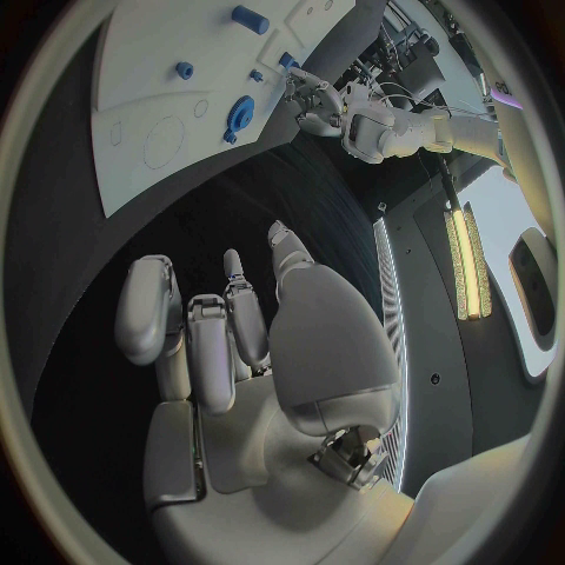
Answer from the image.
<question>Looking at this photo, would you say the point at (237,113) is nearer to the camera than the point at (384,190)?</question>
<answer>Yes</answer>
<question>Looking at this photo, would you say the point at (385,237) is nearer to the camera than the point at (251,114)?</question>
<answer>No</answer>
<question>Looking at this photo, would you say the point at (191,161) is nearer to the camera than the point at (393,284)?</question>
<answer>Yes</answer>
